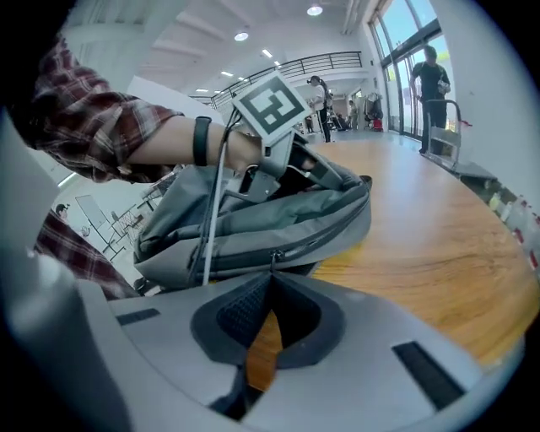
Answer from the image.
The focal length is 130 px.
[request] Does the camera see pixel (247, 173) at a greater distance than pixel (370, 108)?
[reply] no
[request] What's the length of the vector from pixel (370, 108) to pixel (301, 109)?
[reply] roughly 604.5 cm
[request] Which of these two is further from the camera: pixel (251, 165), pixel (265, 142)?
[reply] pixel (251, 165)
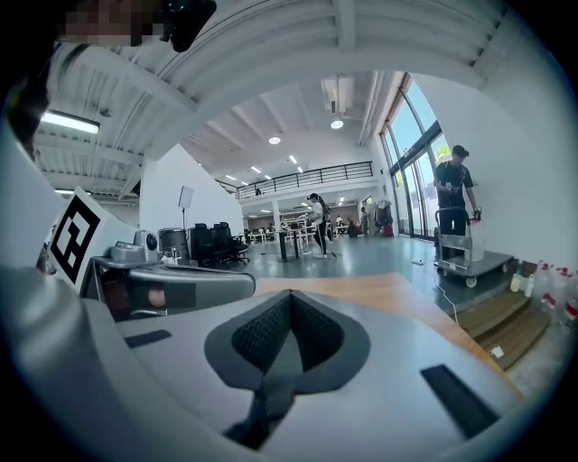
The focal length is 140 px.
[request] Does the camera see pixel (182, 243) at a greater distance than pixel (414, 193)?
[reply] no
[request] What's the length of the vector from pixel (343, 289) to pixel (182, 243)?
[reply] roughly 311.7 cm
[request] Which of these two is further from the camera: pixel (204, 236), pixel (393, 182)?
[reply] pixel (393, 182)
